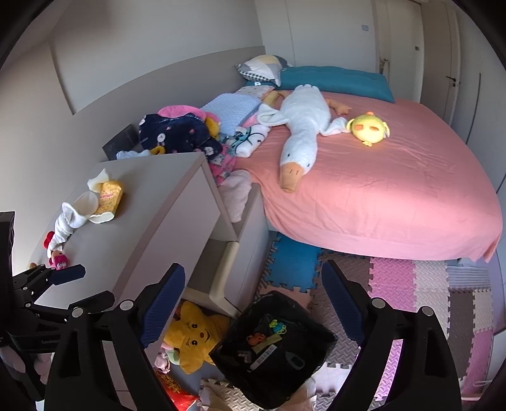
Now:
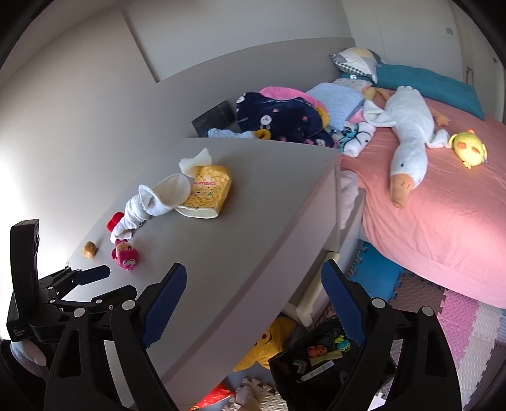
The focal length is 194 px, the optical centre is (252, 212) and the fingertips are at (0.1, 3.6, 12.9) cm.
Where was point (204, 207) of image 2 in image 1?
[105, 212]
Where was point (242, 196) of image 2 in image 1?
[131, 200]
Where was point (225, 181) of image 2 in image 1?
[118, 191]
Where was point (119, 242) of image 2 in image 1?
[53, 252]
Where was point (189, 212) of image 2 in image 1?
[97, 218]
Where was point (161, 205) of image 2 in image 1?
[79, 217]
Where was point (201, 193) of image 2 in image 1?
[105, 204]
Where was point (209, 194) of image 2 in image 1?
[109, 203]
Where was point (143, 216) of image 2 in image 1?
[68, 230]
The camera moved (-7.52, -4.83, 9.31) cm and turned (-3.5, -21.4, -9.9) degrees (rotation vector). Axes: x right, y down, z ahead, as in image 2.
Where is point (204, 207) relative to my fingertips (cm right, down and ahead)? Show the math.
In image 1: (105, 212)
Lens distortion: too large to triangulate
Depth ≈ 25.8 cm
Right of the camera ≈ -6.6 cm
Down from the camera ≈ -0.7 cm
Offset = (right, down, depth) − fingertips = (-6.6, -0.7, 25.8) − (0.1, 3.6, 12.9) = (-6.7, -4.3, 12.9) cm
Between the fingers? no
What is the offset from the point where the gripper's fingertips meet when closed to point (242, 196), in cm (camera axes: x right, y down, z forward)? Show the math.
In image 1: (131, 200)
Lens distortion: too large to triangulate
Depth ≈ 28.4 cm
Right of the camera = (x − centre x) × depth ÷ focal length = (242 − 252) × 28.4 ÷ 194 = -1.5 cm
Down from the camera = (y − centre y) × depth ÷ focal length = (196 − 212) × 28.4 ÷ 194 = -2.3 cm
Offset = (right, down, depth) − fingertips = (-1.5, -2.3, 28.4) − (0.1, 3.6, 12.9) = (-1.6, -5.9, 15.5) cm
Between the fingers? no
